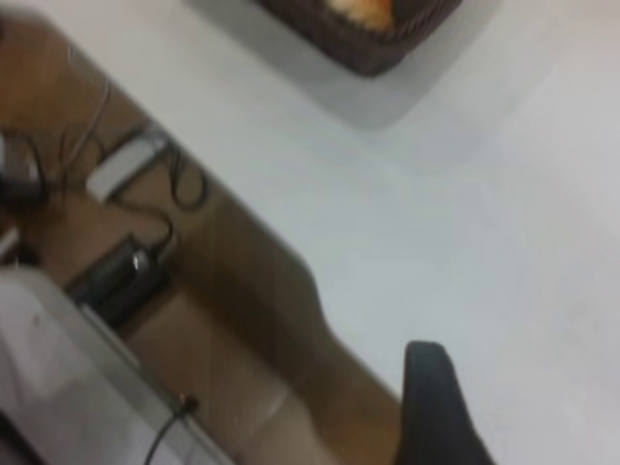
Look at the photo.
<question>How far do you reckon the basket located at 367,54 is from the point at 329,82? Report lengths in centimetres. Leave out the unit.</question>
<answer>8.3</answer>
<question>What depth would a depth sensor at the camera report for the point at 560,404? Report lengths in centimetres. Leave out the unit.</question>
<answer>40.0</answer>
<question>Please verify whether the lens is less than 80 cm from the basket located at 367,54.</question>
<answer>yes</answer>
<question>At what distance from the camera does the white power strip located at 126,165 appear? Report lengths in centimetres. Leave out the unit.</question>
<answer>139.3</answer>
